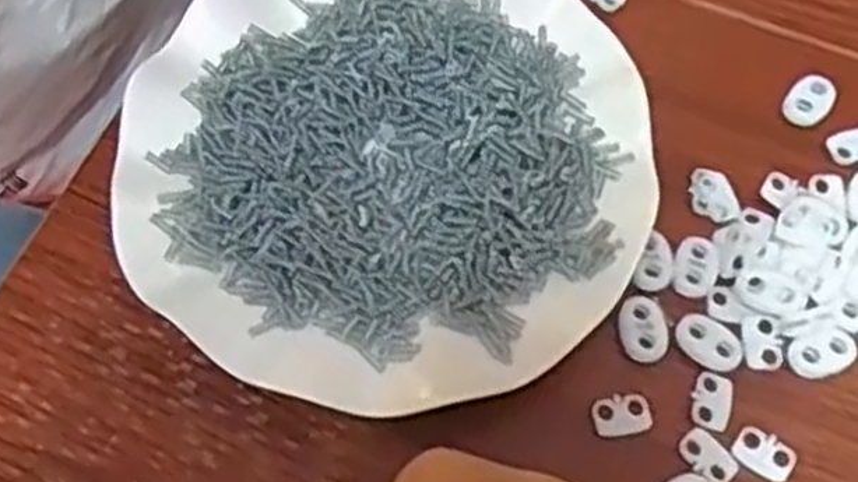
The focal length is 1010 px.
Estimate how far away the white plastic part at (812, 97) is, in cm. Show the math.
Edges: (782, 101), (835, 101)
Physical size ≈ 2.0 cm
Size in the image = 835 - 782 = 53 px
Distance = focal length · physical size / size in the image = 1010 · 2.0 / 53 = 38.1 cm
